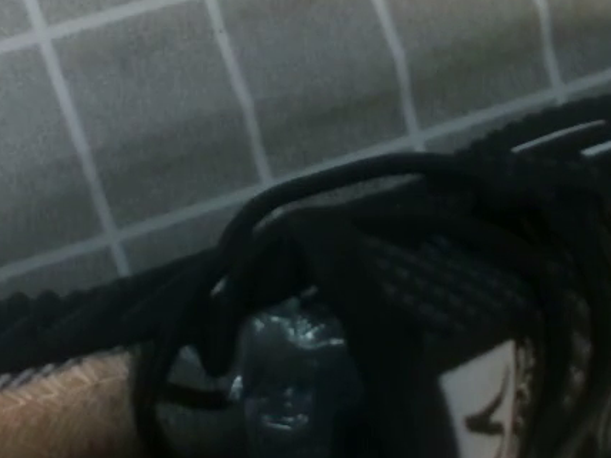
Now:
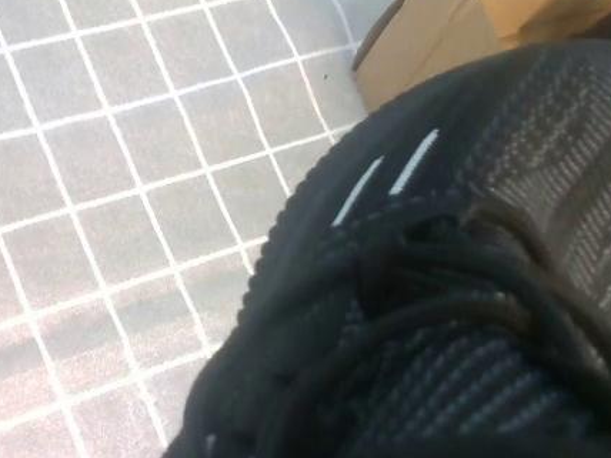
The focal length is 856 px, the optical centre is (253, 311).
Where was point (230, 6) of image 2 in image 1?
out of view
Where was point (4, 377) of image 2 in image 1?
out of view
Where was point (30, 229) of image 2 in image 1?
out of view
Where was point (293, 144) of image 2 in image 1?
out of view
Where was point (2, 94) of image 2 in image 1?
out of view
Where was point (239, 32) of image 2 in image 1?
out of view
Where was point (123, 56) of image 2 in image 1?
out of view
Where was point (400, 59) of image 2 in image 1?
out of view
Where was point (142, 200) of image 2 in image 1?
out of view
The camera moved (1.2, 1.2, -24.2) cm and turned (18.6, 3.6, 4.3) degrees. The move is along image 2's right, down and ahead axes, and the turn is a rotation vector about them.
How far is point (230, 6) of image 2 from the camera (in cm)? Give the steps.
Match in image 1: out of view, so can't triangulate
Depth by eye ≈ 51.0 cm
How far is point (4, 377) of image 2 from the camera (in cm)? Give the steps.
Match in image 1: out of view, so can't triangulate
Depth by eye ≈ 41.9 cm
